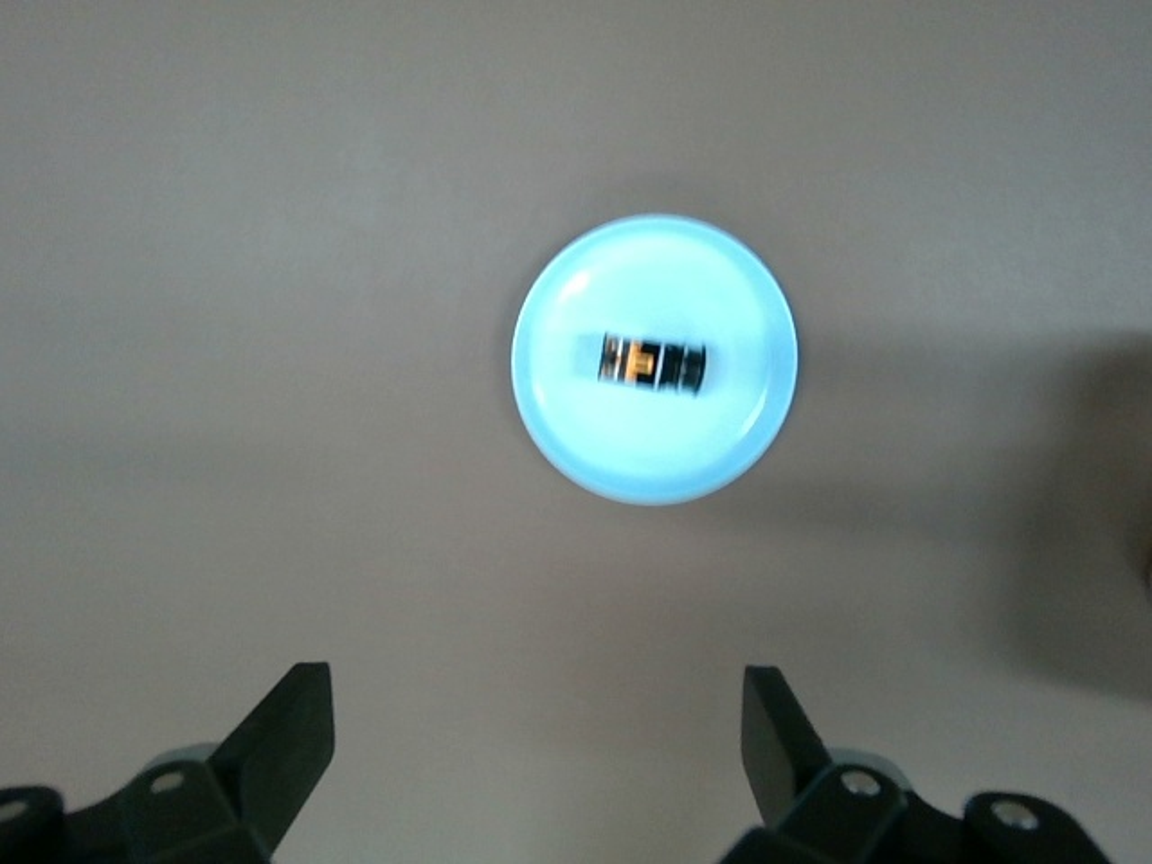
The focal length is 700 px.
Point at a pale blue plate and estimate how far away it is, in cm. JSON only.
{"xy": [670, 279], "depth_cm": 45.4}
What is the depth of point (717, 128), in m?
0.441
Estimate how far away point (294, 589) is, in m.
0.523
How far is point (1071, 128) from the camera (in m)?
0.429
